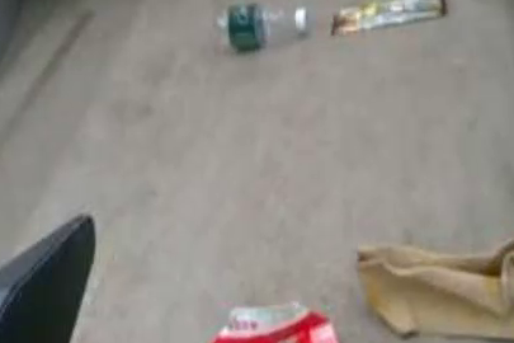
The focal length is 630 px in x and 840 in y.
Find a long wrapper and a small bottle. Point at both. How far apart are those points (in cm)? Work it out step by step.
Long wrapper: pixel (416, 8), depth ≈ 112.1 cm
Small bottle: pixel (251, 27), depth ≈ 115.4 cm
Offset across the image ≈ 29.8 cm
Depth offset = 115.4 - 112.1 = 3.3 cm
Distance = √(offset across the image² + depth offset²) = √(29.8² + 3.3²) = 30.0 cm
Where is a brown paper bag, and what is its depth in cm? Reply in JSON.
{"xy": [420, 290], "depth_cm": 63.1}
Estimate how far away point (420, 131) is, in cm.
87.7
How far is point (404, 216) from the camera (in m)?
0.766
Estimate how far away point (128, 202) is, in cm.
94.1
